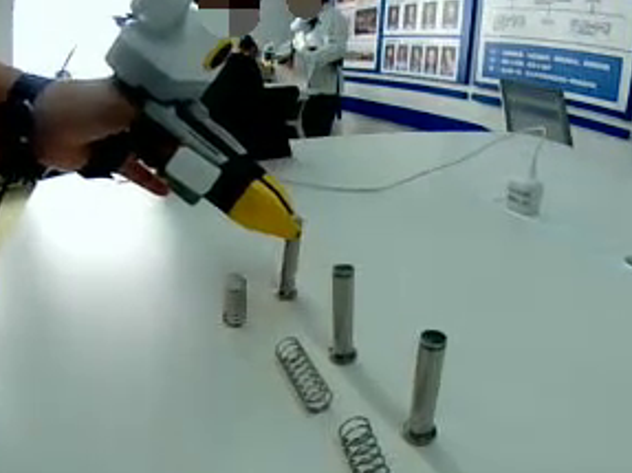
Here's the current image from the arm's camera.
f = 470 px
I'd like the distance from the camera to pixel <382, 372>. Use metres. Answer in JSON.
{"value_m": 0.250}
Guess how far pixel <441, 214> is from the lens. Use metres. Answer in JSON.
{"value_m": 0.509}
Checking: how far is pixel <329, 410> from my camera right now (metres)? Answer in JSON.
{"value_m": 0.223}
What's the camera's distance to pixel <331, 146> (metres)? Answer in JSON.
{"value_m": 0.868}
What's the camera's distance to pixel <597, 133> (metres)? Answer in JSON.
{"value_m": 2.045}
